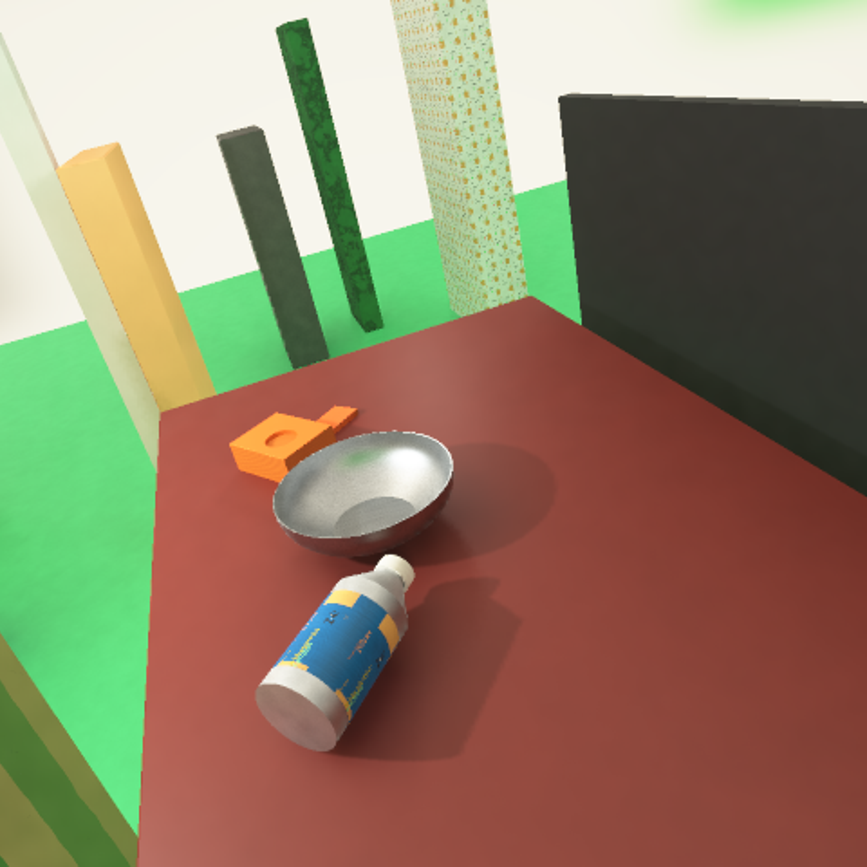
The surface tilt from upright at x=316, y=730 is 0°.
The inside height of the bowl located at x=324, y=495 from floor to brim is 4.9 cm.
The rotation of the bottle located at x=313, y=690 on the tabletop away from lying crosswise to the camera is 65°.
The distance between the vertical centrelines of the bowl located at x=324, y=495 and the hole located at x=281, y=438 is 17.6 cm.
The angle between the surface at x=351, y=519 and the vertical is 89°.
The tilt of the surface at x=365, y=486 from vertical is 61°.
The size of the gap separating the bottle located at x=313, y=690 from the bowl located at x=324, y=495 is 2.2 cm.
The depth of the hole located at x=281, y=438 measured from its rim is 0.6 cm.
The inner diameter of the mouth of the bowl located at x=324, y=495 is 16.6 cm.
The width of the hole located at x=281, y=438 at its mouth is 3.7 cm.
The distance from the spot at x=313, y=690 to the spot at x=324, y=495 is 28.7 cm.
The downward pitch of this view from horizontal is 29°.
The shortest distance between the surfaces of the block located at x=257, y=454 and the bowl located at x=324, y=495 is 4.9 cm.
